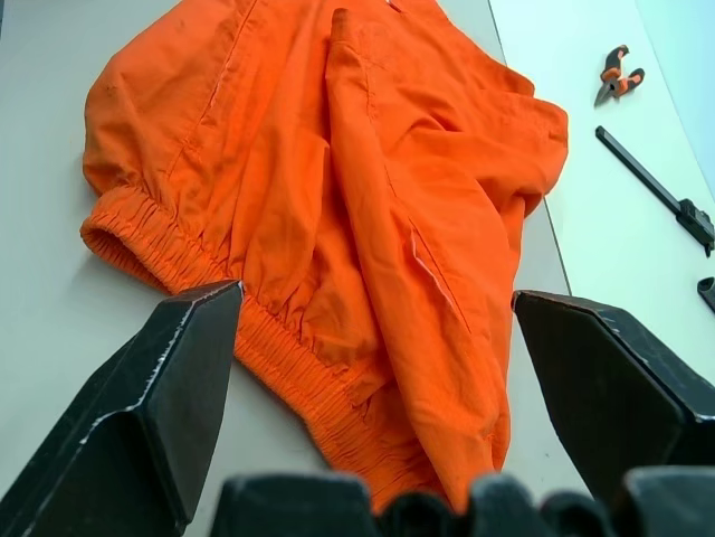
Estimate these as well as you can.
**how far apart the surface at (542,345) and the surface at (89,179)**
approx. 0.182 metres

**Give the 3D distance separating the surface at (371,72) and the surface at (80,149).**
approx. 0.167 metres

**How much deeper does the surface at (371,72) sit in the image than the surface at (475,275)?**
approx. 0.053 metres

**From the camera's point of view, is the surface at (140,388) or the surface at (89,179) farther away?**
the surface at (89,179)

**In the actual world, the surface at (522,133) is how far from the surface at (475,275)?**
approx. 0.172 metres

